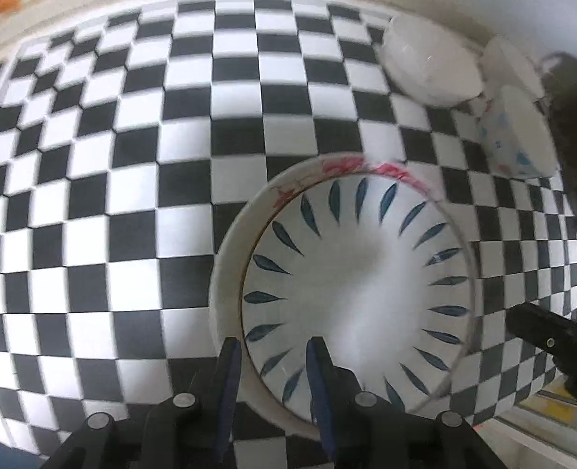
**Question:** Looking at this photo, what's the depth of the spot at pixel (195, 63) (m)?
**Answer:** Approx. 0.212m.

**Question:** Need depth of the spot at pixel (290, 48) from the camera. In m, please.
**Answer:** Approx. 0.231m.

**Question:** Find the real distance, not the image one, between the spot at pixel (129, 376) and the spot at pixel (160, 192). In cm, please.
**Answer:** Approx. 13.8cm.

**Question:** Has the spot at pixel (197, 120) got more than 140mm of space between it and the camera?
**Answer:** Yep.

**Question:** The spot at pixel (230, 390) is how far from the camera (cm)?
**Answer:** Approx. 8.4cm.

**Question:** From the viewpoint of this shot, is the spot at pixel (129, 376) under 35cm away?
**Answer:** Yep.

